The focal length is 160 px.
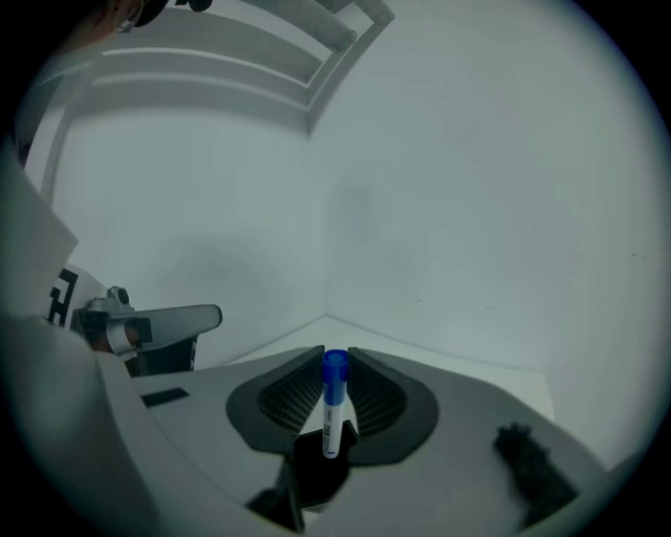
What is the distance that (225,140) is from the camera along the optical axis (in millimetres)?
378

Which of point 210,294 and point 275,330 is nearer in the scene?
point 210,294

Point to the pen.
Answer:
(332,414)

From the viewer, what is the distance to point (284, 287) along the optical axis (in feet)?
1.89

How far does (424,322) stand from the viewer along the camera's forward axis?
406 millimetres

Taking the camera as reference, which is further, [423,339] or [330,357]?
[423,339]

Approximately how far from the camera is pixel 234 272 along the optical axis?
17.57 inches

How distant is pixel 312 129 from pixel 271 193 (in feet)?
1.26

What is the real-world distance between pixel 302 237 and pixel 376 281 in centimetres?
33.9

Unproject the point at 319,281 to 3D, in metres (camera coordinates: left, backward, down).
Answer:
(0.076, -0.691, 0.064)

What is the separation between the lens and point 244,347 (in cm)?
46.4

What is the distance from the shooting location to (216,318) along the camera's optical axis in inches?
4.97

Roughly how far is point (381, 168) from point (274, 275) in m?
0.50

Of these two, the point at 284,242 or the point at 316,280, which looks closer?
the point at 284,242

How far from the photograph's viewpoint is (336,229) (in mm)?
583

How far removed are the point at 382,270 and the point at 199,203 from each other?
1.919 feet

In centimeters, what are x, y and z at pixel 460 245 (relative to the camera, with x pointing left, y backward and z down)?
(-29.3, -31.7, -5.0)

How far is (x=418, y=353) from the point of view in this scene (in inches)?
15.37
